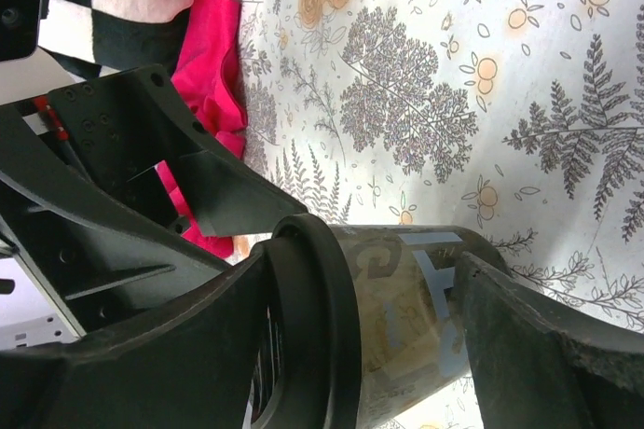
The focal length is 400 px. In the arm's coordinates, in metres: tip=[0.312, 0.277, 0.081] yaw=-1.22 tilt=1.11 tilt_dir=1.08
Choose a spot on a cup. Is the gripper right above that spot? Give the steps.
Cup: at (404, 298)
Where the gripper would land: (362, 259)
Error right in the image ≈ 0.017 m
Error up in the image ≈ -0.011 m
Image right, in the arm's axes = (cos(yaw), sin(yaw)) = (cos(-1.22), sin(-1.22)) = (0.344, -0.939)
Image up, in the arm's axes = (-sin(yaw), cos(yaw)) = (0.939, 0.344)
Move = error right · image right + error up · image up = 0.017 · (0.344, -0.939) + (-0.011) · (0.939, 0.344) = (-0.004, -0.020) m
New position = tip + move = (0.312, 0.277) + (-0.004, -0.020) = (0.308, 0.257) m
Distance to move = √((-0.004)² + (-0.020)²) = 0.02040 m
Lined up (within 0.02 m)? 0.02040 ≥ 0.02, so no
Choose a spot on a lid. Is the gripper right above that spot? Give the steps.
Lid: at (320, 317)
Where the gripper would land: (362, 259)
Error right in the image ≈ 0.014 m (measured in the arm's xy plane; from this camera angle, the point appears left of the landing spot)
Error up in the image ≈ -0.011 m
Image right, in the arm's axes = (cos(yaw), sin(yaw)) = (cos(-1.22), sin(-1.22)) = (0.344, -0.939)
Image up, in the arm's axes = (-sin(yaw), cos(yaw)) = (0.939, 0.344)
Move = error right · image right + error up · image up = 0.014 · (0.344, -0.939) + (-0.011) · (0.939, 0.344) = (-0.006, -0.017) m
New position = tip + move = (0.312, 0.277) + (-0.006, -0.017) = (0.306, 0.260) m
Distance to move = √((-0.006)² + (-0.017)²) = 0.018 m
Lined up (within 0.02 m)? 0.018 < 0.02, so yes
